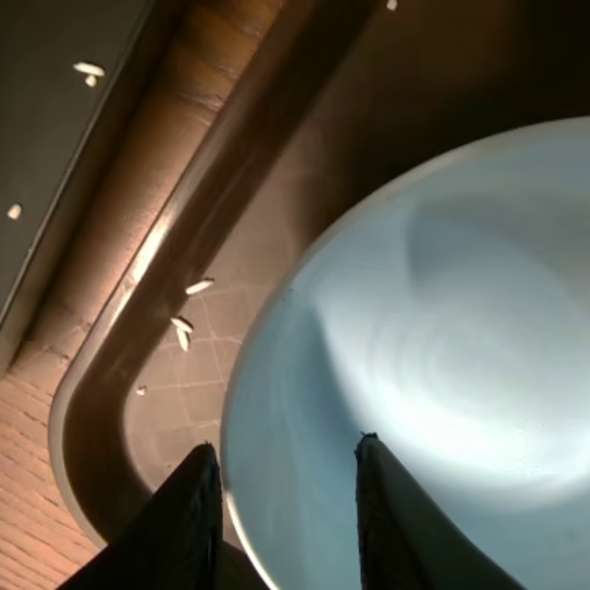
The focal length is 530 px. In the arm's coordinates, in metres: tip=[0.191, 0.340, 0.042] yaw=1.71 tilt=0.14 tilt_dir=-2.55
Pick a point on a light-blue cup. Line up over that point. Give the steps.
Light-blue cup: at (535, 318)
Where the gripper would land: (290, 362)
Gap right in the image ≈ 0.058 m
Gap up in the image ≈ 0.019 m
Image right, in the arm's axes = (cos(yaw), sin(yaw)) = (cos(1.71), sin(1.71)) = (-0.139, 0.990)
Image up, in the arm's axes = (-sin(yaw), cos(yaw)) = (-0.990, -0.139)
Move = gap right * image right + gap up * image up = 0.058 * (-0.139, 0.990) + 0.019 * (-0.990, -0.139) = (-0.027, 0.055) m
Target = tip + move = (0.191, 0.340) + (-0.027, 0.055) = (0.164, 0.395) m
Length of the move = sqrt((-0.027)^2 + 0.055^2) = 0.061 m
Lined up already (within 0.02 m)? 0.061 >= 0.02, so no
